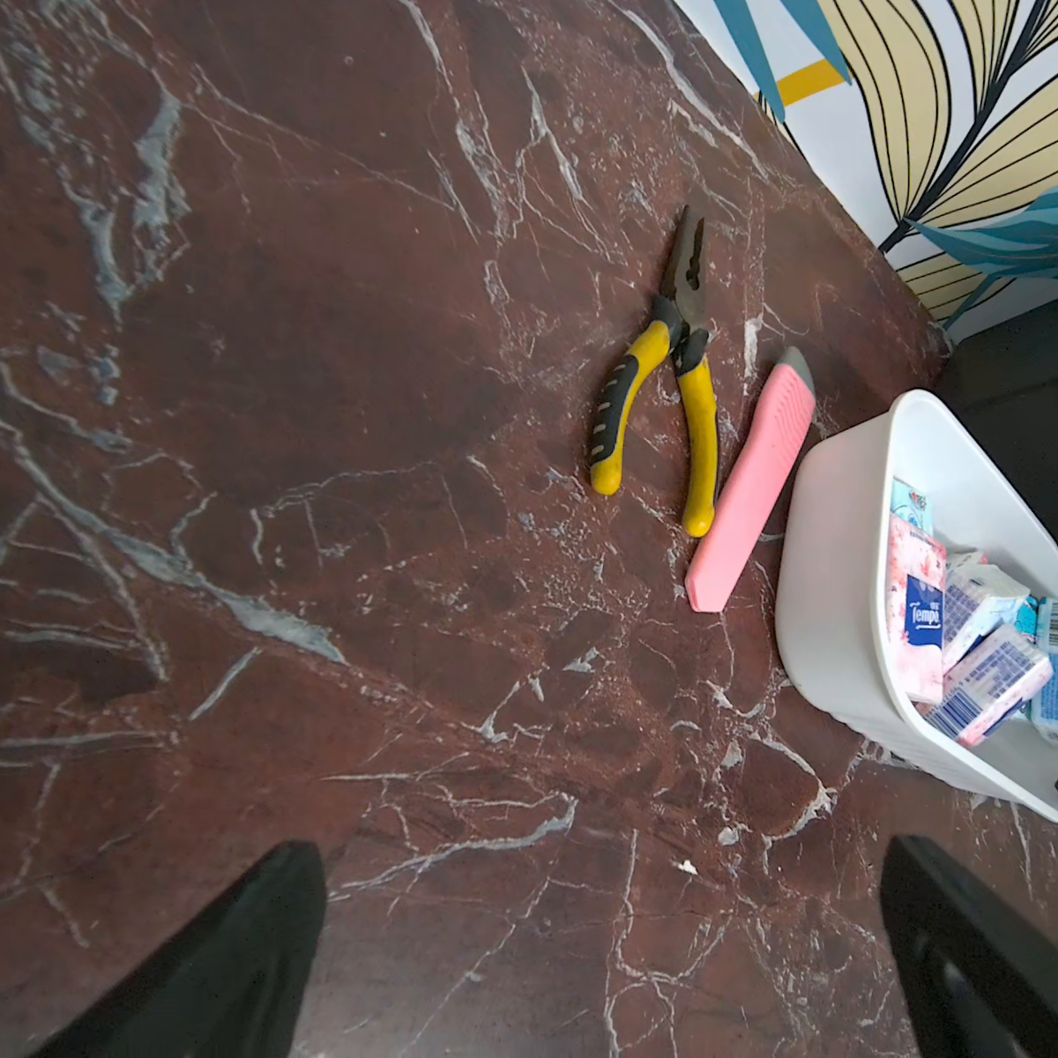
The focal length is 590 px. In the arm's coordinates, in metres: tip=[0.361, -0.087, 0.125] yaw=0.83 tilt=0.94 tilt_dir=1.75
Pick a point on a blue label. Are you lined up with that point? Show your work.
Blue label: at (923, 614)
Where the gripper would land if it went straight down: (369, 777)
Offset right in the picture ≈ 0.224 m
Offset up in the picture ≈ 0.052 m
Picture right, in the arm's axes = (cos(yaw), sin(yaw)) = (cos(0.83), sin(0.83)) = (0.675, 0.738)
Picture up, in the arm's axes = (-sin(yaw), cos(yaw)) = (-0.738, 0.675)
Move = offset right × picture right + offset up × picture up = 0.224 × (0.675, 0.738) + 0.052 × (-0.738, 0.675) = (0.113, 0.200) m
New position = tip + move = (0.361, -0.087) + (0.113, 0.200) = (0.474, 0.113) m
Length of the move = √(0.113² + 0.200²) = 0.230 m
Lined up (within 0.02 m)? 0.230 ≥ 0.02, so no
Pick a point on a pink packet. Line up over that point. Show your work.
Pink packet: at (912, 548)
Where the gripper would land if it went straight down: (369, 777)
Offset right in the picture ≈ 0.217 m
Offset up in the picture ≈ 0.079 m
Picture right, in the arm's axes = (cos(yaw), sin(yaw)) = (cos(0.83), sin(0.83)) = (0.675, 0.738)
Picture up, in the arm's axes = (-sin(yaw), cos(yaw)) = (-0.738, 0.675)
Move = offset right × picture right + offset up × picture up = 0.217 × (0.675, 0.738) + 0.079 × (-0.738, 0.675) = (0.088, 0.213) m
New position = tip + move = (0.361, -0.087) + (0.088, 0.213) = (0.449, 0.126) m
Length of the move = √(0.088² + 0.213²) = 0.230 m
Lined up before the move (within 0.02 m)? 0.230 ≥ 0.02, so no
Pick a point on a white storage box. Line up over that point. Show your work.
White storage box: at (917, 446)
Where the gripper would land if it went straight down: (369, 777)
Offset right in the picture ≈ 0.262 m
Offset up in the picture ≈ 0.140 m
Picture right, in the arm's axes = (cos(yaw), sin(yaw)) = (cos(0.83), sin(0.83)) = (0.675, 0.738)
Picture up, in the arm's axes = (-sin(yaw), cos(yaw)) = (-0.738, 0.675)
Move = offset right × picture right + offset up × picture up = 0.262 × (0.675, 0.738) + 0.140 × (-0.738, 0.675) = (0.074, 0.288) m
New position = tip + move = (0.361, -0.087) + (0.074, 0.288) = (0.435, 0.201) m
Length of the move = √(0.074² + 0.288²) = 0.297 m
Lined up before the move (within 0.02 m)? 0.297 ≥ 0.02, so no
